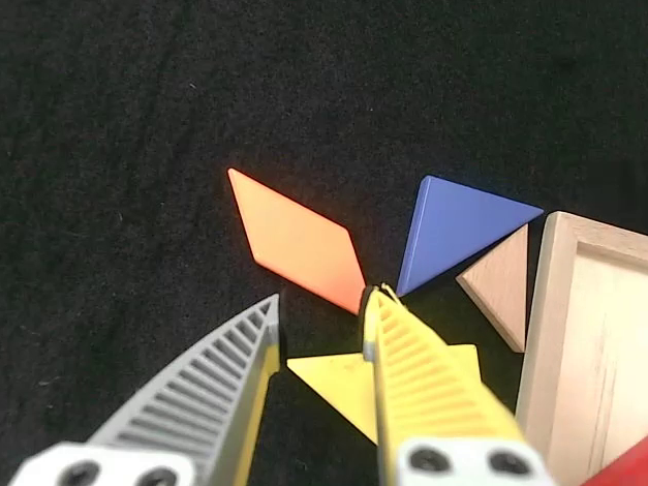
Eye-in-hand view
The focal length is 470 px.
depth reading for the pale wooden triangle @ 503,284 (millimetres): 175
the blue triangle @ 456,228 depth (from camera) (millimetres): 175
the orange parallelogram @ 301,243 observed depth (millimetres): 171
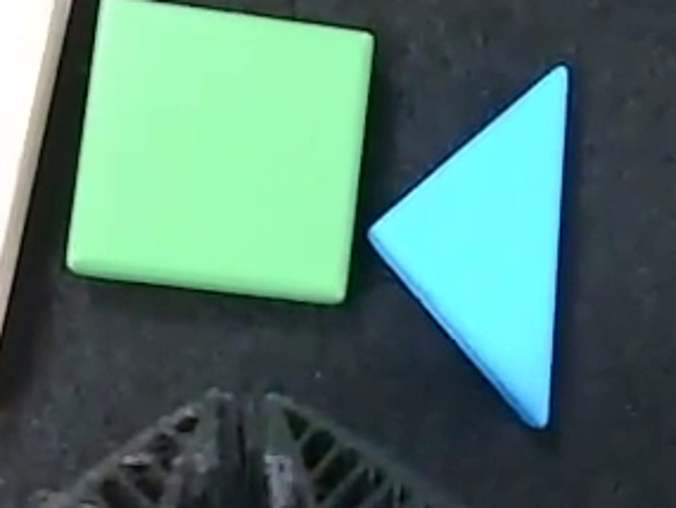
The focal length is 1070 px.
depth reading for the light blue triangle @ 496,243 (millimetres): 146
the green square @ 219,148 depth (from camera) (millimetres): 143
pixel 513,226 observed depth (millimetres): 146
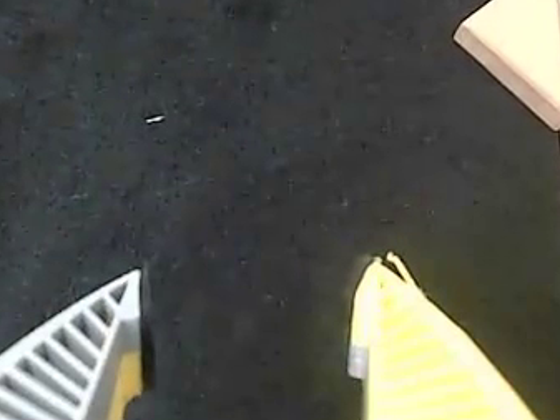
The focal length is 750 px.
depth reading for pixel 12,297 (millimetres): 168
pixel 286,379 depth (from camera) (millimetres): 170
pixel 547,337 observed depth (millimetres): 178
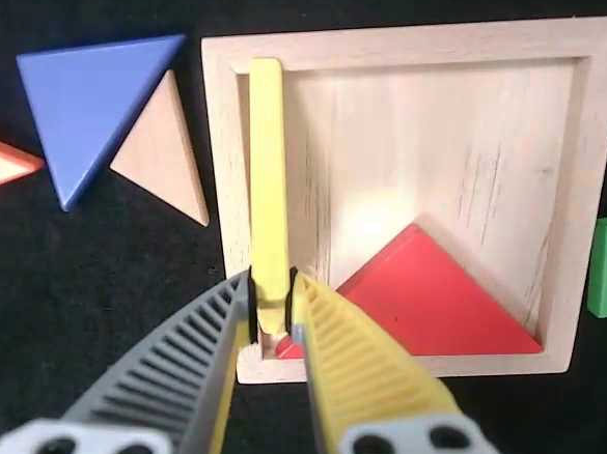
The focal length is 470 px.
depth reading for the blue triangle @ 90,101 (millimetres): 130
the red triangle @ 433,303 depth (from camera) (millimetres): 156
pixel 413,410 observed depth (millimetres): 84
